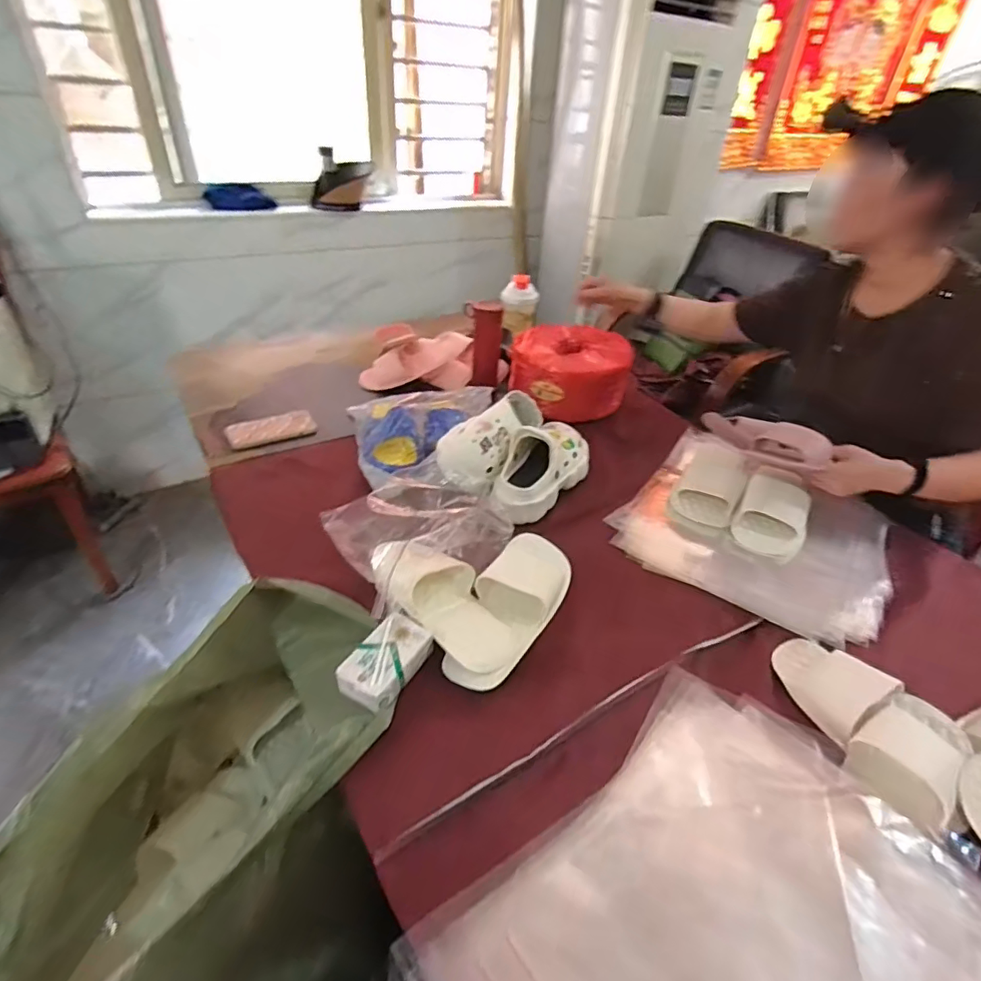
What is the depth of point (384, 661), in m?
0.615
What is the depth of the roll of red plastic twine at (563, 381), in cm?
122.5
